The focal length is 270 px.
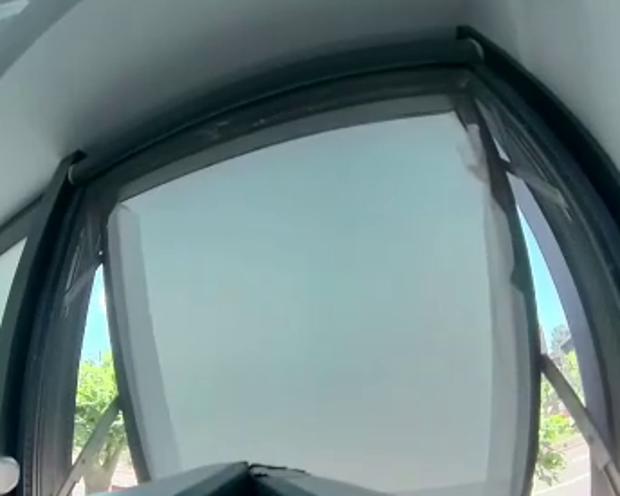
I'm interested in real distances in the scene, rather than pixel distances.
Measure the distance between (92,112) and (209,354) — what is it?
60.7cm

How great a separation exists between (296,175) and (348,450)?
1.675ft

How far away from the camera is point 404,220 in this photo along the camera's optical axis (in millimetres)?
490

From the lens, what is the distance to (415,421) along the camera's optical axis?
0.402m

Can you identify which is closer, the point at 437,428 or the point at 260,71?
the point at 437,428

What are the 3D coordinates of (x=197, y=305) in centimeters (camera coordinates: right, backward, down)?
(-21.8, -49.2, 10.7)

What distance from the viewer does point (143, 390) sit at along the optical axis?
0.459 meters

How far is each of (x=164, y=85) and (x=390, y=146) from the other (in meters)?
0.465

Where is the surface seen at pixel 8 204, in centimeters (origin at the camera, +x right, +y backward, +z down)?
(-93.8, -57.6, -21.7)

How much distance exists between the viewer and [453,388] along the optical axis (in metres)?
0.410

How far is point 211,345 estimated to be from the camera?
18.49 inches

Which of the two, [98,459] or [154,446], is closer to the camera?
[98,459]

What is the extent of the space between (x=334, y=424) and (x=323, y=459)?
2.78 inches

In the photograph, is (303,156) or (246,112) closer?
(246,112)

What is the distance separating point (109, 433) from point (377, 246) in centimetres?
65.5

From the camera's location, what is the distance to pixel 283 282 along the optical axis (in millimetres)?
486

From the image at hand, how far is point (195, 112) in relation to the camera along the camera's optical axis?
18.60 inches

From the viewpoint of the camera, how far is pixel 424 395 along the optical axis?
0.412 meters

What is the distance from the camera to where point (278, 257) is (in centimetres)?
49.8

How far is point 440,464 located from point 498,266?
0.352 m

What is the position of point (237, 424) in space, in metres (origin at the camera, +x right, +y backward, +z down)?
(-0.128, -0.426, 0.328)
